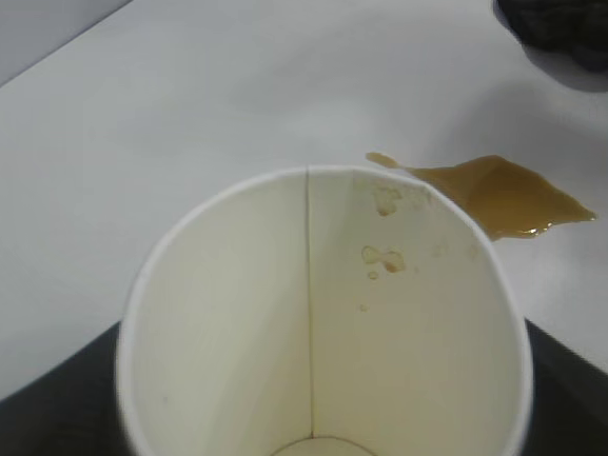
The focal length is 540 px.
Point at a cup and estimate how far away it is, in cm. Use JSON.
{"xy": [319, 345], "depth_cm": 14.4}
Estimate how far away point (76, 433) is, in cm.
7.9
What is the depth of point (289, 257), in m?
0.12
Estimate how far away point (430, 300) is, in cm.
11.5
